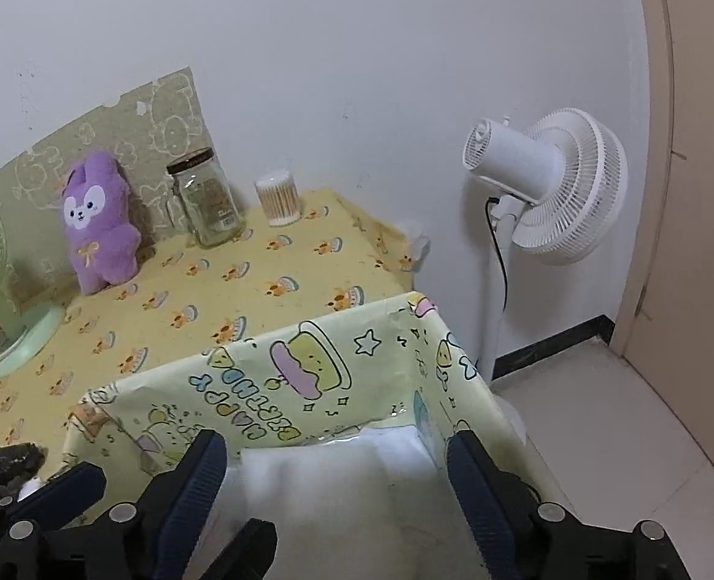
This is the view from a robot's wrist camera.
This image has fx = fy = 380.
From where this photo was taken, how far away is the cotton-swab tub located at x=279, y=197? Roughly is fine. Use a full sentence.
The cotton-swab tub located at x=279, y=197 is at a depth of 524 mm.
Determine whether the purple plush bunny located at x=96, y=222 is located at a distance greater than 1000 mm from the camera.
No.
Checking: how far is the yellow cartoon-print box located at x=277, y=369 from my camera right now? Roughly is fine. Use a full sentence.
The yellow cartoon-print box located at x=277, y=369 sits 181 mm from the camera.
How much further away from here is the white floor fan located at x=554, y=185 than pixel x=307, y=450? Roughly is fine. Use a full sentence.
The depth of the white floor fan located at x=554, y=185 minus the depth of pixel x=307, y=450 comes out to 348 mm.
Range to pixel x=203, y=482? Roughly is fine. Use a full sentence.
In this image, the depth of pixel x=203, y=482 is roughly 83 mm.
